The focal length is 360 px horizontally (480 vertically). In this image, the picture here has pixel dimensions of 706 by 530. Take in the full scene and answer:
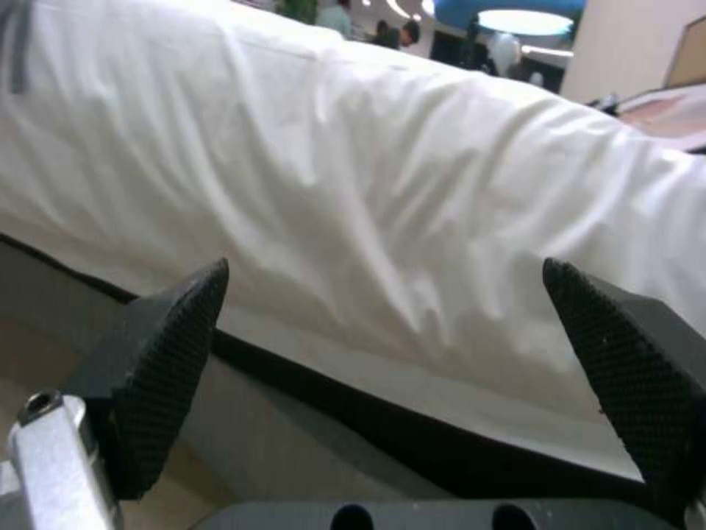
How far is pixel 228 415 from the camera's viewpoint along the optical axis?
559 millimetres

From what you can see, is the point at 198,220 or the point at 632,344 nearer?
the point at 632,344

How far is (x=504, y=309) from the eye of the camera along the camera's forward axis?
1.081 feet

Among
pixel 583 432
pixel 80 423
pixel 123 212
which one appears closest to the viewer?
pixel 80 423

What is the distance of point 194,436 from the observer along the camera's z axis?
0.61 meters

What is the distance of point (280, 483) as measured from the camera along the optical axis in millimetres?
540

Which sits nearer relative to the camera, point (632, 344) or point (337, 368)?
point (632, 344)

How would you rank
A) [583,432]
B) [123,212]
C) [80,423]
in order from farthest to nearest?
[123,212] → [583,432] → [80,423]

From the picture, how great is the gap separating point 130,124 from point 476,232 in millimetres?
399

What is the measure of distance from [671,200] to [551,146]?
10.0cm

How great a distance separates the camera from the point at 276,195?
14.94 inches

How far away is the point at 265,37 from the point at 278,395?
34.8cm

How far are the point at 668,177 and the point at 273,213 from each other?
36.5cm

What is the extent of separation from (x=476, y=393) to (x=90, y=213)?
1.628 ft

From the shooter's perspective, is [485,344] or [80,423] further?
[485,344]

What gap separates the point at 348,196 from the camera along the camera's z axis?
364 millimetres

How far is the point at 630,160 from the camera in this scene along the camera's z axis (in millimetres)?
318

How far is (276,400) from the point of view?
514 mm

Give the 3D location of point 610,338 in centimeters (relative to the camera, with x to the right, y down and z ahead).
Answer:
(6.3, 1.4, 9.0)

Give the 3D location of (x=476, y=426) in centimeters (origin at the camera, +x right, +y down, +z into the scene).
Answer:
(11.9, 12.2, 36.0)

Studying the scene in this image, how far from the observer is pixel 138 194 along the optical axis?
1.406 ft

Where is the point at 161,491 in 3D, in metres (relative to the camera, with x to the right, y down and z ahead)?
(-0.314, 0.274, 0.570)

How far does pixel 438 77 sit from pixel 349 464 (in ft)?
1.23
